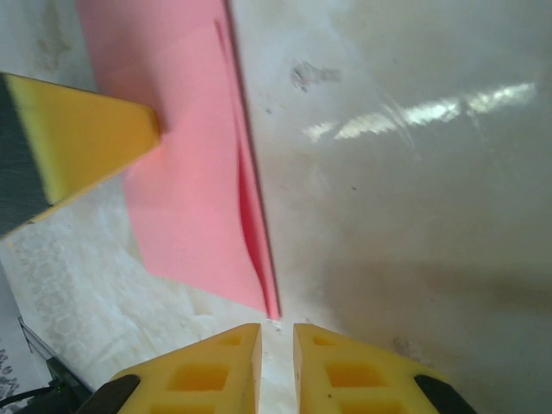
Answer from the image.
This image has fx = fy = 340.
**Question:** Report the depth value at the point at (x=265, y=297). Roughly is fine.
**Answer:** ~115 millimetres

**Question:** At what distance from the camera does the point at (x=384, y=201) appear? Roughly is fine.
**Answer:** ~77 millimetres

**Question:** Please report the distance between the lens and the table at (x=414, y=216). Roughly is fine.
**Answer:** ~73 millimetres

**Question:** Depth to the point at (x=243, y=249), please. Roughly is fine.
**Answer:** ~115 millimetres

